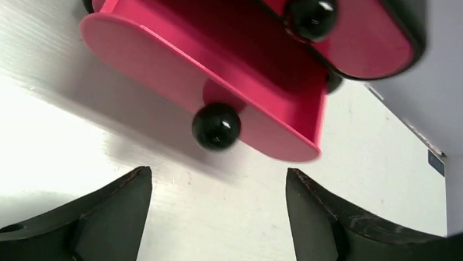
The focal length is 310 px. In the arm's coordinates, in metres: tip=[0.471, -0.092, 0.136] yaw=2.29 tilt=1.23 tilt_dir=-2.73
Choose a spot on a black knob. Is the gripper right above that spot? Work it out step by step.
Black knob: pixel (217, 121)
Spot straight below the gripper: (119, 187)
Gap right in the picture ~ 0.015 m
Gap up in the picture ~ 0.034 m
Picture right, in the arm's axes = (cos(yaw), sin(yaw)) = (cos(2.29), sin(2.29)) = (-0.659, 0.752)
Picture up, in the arm's axes = (-sin(yaw), cos(yaw)) = (-0.752, -0.659)
Move = gap right * picture right + gap up * picture up = 0.015 * (-0.659, 0.752) + 0.034 * (-0.752, -0.659) = (-0.035, -0.011) m
New position = tip + move = (0.471, -0.092) + (-0.035, -0.011) = (0.436, -0.103) m
Length of the move = sqrt((-0.035)**2 + (-0.011)**2) = 0.037 m
Lined up (within 0.02 m)? 0.037 >= 0.02, so no
